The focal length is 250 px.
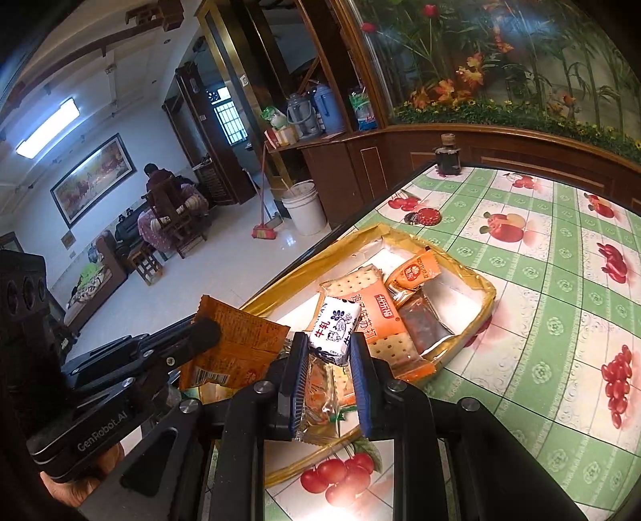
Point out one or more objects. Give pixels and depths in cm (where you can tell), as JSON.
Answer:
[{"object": "small orange sachet", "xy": [414, 273], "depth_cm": 21.7}, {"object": "small white candy bar", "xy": [334, 330], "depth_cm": 12.0}, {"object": "red jar lid", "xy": [428, 217], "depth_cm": 36.2}, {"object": "green checked cloth", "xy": [561, 289]}, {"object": "dark brown bar", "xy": [424, 325], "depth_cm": 20.8}, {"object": "dark bottle", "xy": [448, 156], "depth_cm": 45.3}]

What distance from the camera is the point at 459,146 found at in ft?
3.175

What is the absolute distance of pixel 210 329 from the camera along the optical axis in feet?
0.438

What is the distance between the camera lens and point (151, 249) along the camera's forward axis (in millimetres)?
2911

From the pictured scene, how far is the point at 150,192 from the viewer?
2.176 m

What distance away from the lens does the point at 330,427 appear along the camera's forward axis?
184 mm

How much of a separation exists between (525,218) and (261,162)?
2250 mm

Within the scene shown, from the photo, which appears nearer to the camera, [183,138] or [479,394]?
[479,394]

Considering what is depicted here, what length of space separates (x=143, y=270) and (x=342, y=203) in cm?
277.5

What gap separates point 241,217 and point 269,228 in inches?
39.94

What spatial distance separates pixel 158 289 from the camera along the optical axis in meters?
2.381

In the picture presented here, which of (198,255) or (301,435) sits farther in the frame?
(198,255)

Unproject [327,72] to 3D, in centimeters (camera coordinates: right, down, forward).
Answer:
(0.0, -123.9, 112.2)

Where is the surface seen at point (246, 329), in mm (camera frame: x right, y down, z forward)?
(-56, 37, 162)

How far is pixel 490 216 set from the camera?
0.329 metres

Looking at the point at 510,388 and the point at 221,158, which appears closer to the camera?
the point at 510,388

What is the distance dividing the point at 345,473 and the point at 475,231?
0.348 m

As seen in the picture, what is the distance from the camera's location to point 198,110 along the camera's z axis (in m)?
2.543
